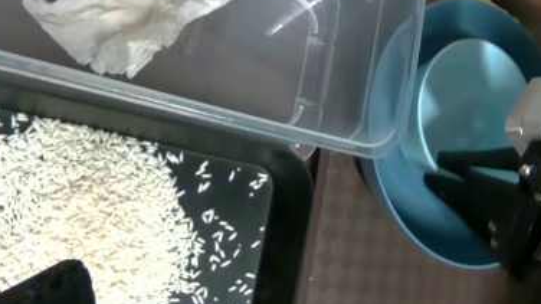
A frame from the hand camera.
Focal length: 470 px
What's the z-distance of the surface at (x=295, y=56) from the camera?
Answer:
About 33.1 cm
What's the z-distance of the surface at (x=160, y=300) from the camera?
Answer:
About 29.3 cm
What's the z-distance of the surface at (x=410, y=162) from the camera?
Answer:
About 33.6 cm
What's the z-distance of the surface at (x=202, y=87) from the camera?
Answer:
About 30.5 cm
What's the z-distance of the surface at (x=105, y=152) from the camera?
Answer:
About 28.3 cm
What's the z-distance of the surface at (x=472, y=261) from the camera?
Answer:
About 33.5 cm
